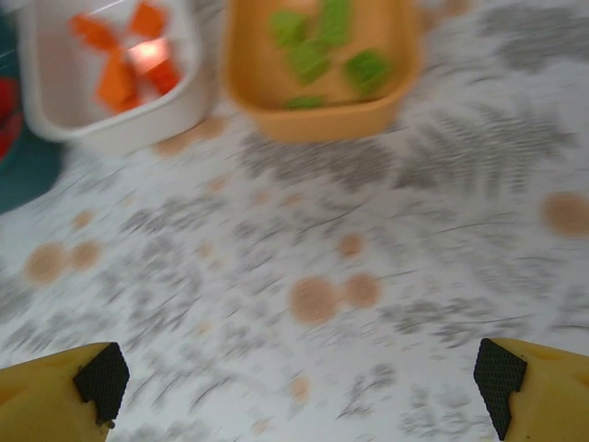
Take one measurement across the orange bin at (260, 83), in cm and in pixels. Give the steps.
True size ≈ 15.8 cm
Opposite edges: (225, 71), (420, 71)
Size in pixels = 420 - 225 = 195 px
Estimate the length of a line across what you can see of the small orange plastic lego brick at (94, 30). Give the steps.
True size ≈ 3.3 cm
Opposite edges: (84, 42), (103, 21)
Size in pixels = √((103 - 84)² + (42 - 21)²) = 28 px
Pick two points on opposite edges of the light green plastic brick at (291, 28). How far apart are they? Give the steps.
True size ≈ 3.5 cm
Opposite edges: (271, 28), (306, 28)
Size in pixels = 306 - 271 = 35 px
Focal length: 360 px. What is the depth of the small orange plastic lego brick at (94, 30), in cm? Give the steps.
Depth = focal length · true size / size in pixels = 360 · 3.3 / 28 = 42.4 cm
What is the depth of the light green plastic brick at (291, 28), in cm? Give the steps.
Depth = focal length · true size / size in pixels = 360 · 3.5 / 35 = 36.0 cm
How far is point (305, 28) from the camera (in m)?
0.359
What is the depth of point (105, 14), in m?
0.431
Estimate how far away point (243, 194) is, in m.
0.335
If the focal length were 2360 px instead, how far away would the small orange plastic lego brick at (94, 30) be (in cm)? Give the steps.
Depth = focal length · true size / size in pixels = 2360 · 3.3 / 28 = 278.1 cm
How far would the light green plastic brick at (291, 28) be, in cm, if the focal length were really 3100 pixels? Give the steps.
Depth = focal length · true size / size in pixels = 3100 · 3.5 / 35 = 310.0 cm
